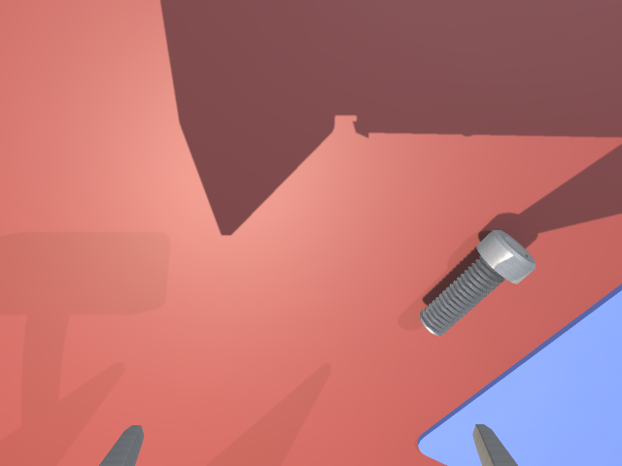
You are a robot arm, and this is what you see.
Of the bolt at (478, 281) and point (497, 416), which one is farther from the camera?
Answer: point (497, 416)
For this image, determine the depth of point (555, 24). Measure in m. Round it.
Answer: 0.12
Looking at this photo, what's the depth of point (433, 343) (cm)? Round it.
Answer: 18
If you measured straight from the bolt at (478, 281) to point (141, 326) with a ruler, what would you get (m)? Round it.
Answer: 0.14
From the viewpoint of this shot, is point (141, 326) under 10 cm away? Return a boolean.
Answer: False
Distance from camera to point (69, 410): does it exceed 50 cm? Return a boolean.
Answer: False
